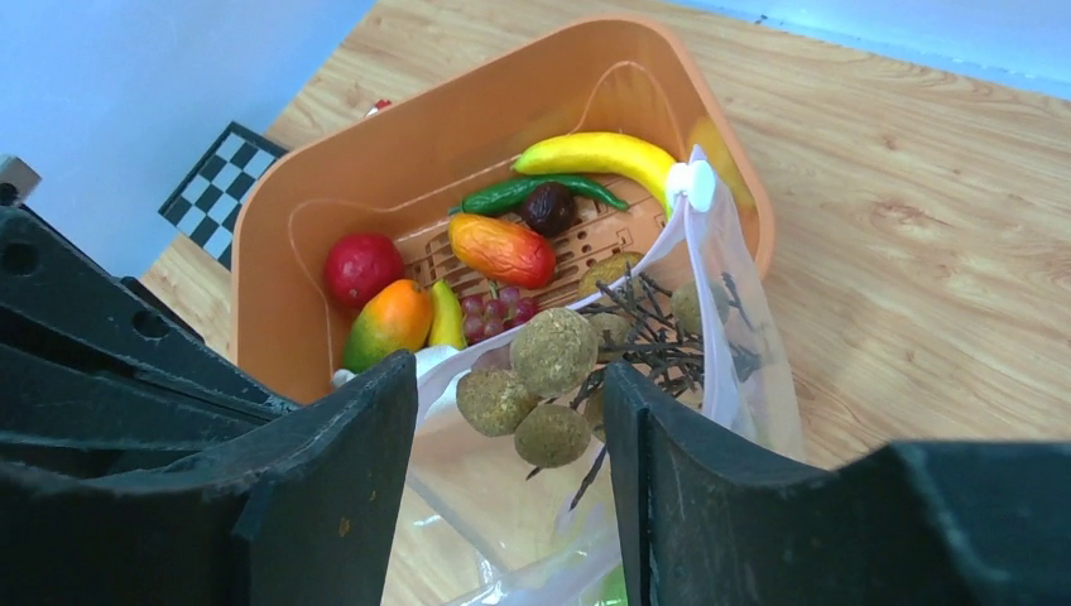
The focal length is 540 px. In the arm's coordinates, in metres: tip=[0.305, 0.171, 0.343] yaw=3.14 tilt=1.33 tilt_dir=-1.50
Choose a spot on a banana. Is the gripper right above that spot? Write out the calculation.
Banana: at (447, 316)
Where the gripper would land: (521, 377)
Offset right in the image ≈ -0.148 m
Offset up in the image ≈ 0.143 m
Image right, in the arm's axes = (cos(yaw), sin(yaw)) = (cos(3.14), sin(3.14)) = (-1.000, 0.002)
Image up, in the arm's axes = (-sin(yaw), cos(yaw)) = (-0.002, -1.000)
Move = offset right * image right + offset up * image up = -0.148 * (-1.000, 0.002) + 0.143 * (-0.002, -1.000) = (0.148, -0.143) m
Goal = tip + move = (0.305, 0.171) + (0.148, -0.143) = (0.453, 0.028) m
Distance to move = sqrt(0.148^2 + (-0.143)^2) = 0.206 m
Lined up (within 0.02 m)? 0.206 >= 0.02, so no
